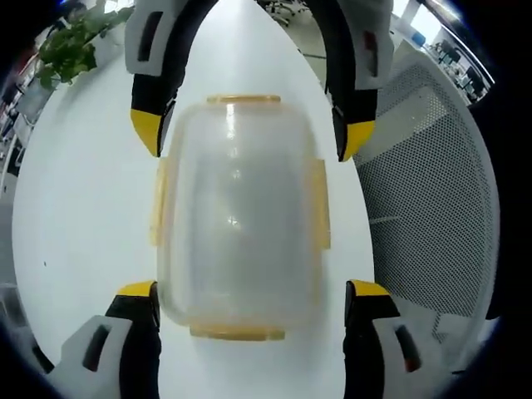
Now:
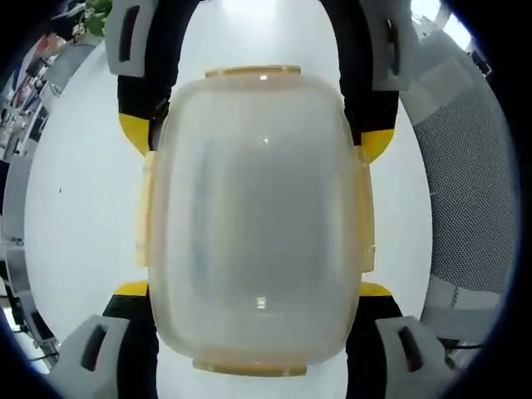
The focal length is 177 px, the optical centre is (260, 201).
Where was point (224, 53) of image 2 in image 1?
hidden
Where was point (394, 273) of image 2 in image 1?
[325, 342]
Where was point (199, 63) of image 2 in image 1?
[129, 147]
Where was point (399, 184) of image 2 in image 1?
[330, 270]
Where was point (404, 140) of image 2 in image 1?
[344, 213]
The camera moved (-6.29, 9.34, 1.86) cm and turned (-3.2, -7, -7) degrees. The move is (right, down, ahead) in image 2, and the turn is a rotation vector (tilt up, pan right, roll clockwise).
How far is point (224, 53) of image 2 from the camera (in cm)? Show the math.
Match in image 1: hidden, so can't triangulate
Depth by eye ≈ 19.1 cm
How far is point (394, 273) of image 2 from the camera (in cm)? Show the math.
Match in image 1: (325, 342)
Lens distortion: too large to triangulate
Depth by eye ≈ 13.0 cm
